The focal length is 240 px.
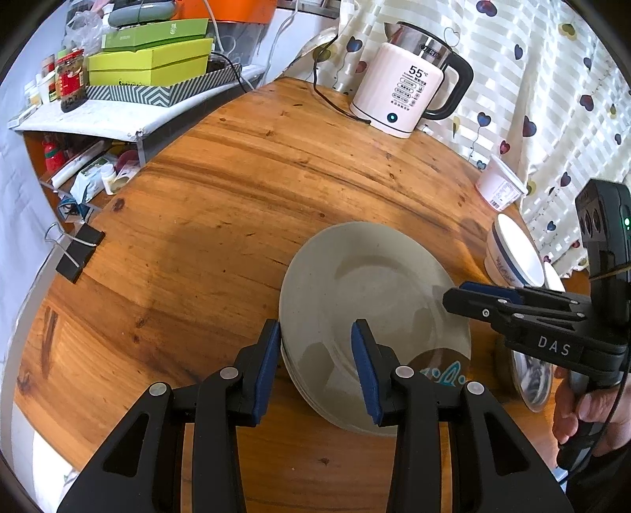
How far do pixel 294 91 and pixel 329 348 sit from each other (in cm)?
49.5

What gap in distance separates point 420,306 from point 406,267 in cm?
3.3

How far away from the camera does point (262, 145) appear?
0.851 ft

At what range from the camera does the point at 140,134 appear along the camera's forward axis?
0.768ft

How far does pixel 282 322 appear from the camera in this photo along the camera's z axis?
0.123 meters

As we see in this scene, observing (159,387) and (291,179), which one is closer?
(159,387)

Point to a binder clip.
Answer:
(79, 253)

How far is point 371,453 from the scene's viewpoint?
12.2 centimetres

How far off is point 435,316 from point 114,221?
0.274 m

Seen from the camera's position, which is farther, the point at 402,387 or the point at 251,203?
the point at 251,203

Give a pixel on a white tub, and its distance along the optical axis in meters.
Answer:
(499,186), 0.371 meters

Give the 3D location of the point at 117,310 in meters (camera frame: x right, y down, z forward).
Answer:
(-0.133, 0.031, 0.122)

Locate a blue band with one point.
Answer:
(504, 256)

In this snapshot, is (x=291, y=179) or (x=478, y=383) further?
(x=291, y=179)

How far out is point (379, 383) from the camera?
0.074 m

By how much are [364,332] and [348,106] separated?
0.502m

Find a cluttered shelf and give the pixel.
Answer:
[150,67]

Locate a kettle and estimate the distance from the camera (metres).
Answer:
(398, 83), 0.327 metres

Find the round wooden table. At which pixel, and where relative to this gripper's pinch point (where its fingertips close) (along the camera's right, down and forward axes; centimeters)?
(237,197), offset (-6.8, -9.4, 7.3)

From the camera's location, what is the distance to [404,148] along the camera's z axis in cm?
39.5

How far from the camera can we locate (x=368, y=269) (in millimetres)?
176

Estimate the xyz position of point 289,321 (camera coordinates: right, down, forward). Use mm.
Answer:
(-13, 30, 125)

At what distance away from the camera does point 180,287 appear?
14.7cm
